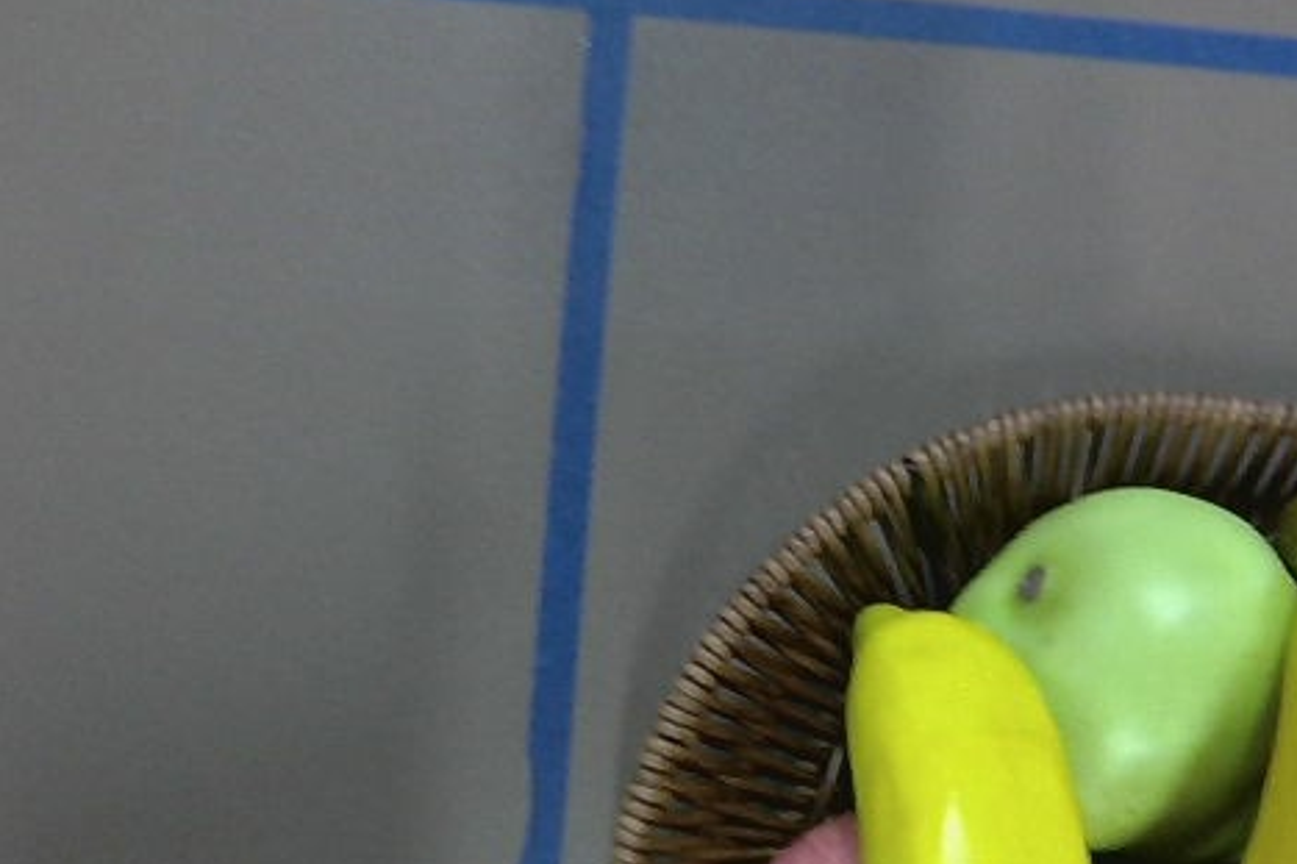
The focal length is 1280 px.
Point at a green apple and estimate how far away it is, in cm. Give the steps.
Location: (1140, 598)
Edges: (1071, 504), (1245, 804)
Size in pixels = √((1245 - 1071)² + (804 - 504)²) = 347 px
Actual size ≈ 5.5 cm
Depth = focal length · actual size / size in pixels = 1280 · 5.5 / 347 = 20.3 cm
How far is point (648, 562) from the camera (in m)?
0.29
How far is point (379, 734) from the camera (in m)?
0.28
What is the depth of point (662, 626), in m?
0.29
